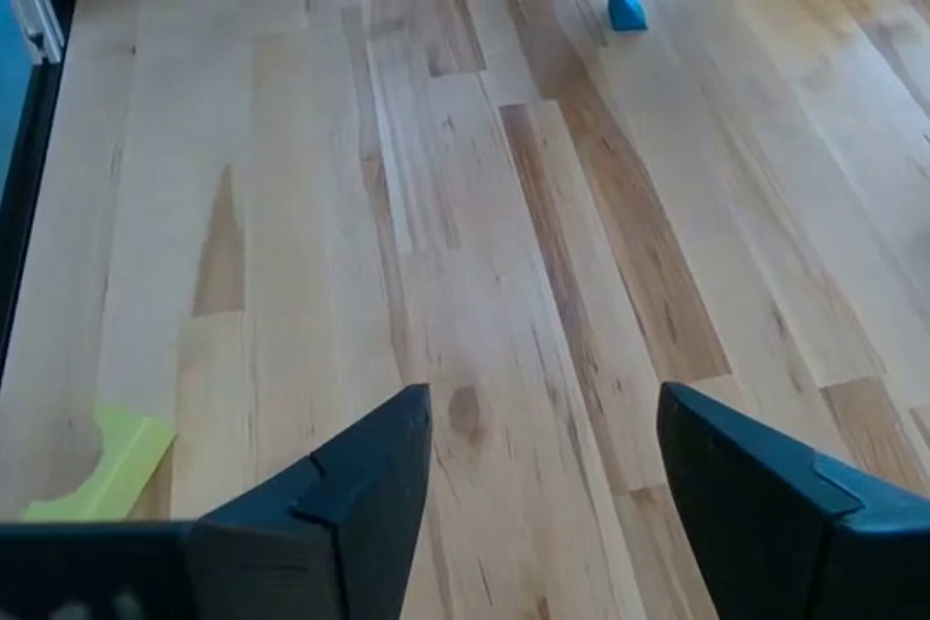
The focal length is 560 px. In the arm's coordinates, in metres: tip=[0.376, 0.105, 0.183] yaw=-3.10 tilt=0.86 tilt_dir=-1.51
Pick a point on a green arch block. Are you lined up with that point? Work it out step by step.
Green arch block: pixel (100, 469)
Where the gripper would land, going straight down: (528, 536)
Offset right in the picture ≈ -0.202 m
Offset up in the picture ≈ 0.023 m
Picture right, in the arm's axes = (cos(yaw), sin(yaw)) = (cos(-3.10), sin(-3.10)) = (-0.999, -0.042)
Picture up, in the arm's axes = (-sin(yaw), cos(yaw)) = (0.042, -0.999)
Move = offset right × picture right + offset up × picture up = -0.202 × (-0.999, -0.042) + 0.023 × (0.042, -0.999) = (0.203, -0.014) m
Target = tip + move = (0.376, 0.105) + (0.203, -0.014) = (0.579, 0.091) m
Distance to move = √(0.203² + (-0.014)²) = 0.203 m
Lined up (within 0.02 m)? 0.203 ≥ 0.02, so no
